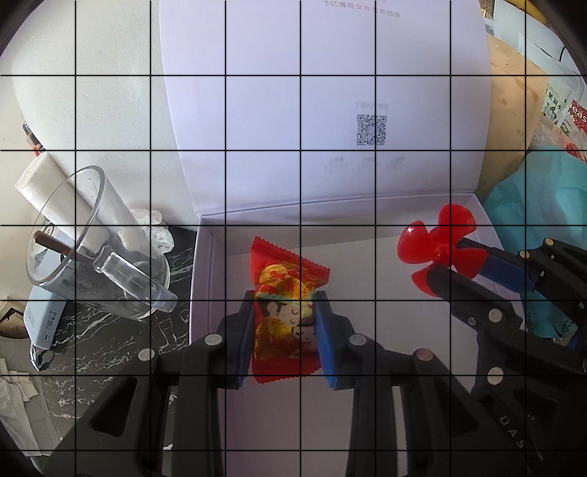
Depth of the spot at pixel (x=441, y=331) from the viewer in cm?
14.1 cm or so.
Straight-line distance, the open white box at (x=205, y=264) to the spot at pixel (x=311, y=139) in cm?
Roughly 9.9 cm.
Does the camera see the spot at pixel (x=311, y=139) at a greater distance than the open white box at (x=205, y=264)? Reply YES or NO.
NO
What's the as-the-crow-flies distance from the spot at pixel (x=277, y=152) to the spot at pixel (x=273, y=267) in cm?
roughly 6.4 cm
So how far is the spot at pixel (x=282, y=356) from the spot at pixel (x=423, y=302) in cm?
Roughly 12.6 cm.
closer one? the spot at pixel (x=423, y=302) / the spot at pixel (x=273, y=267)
That's the spot at pixel (x=273, y=267).
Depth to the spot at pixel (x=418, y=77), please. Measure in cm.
9.2 cm, roughly.
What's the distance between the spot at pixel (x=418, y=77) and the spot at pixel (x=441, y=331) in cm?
The distance is about 18.6 cm.
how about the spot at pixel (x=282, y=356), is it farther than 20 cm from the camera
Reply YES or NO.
NO
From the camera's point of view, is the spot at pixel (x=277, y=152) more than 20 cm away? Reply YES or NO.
NO
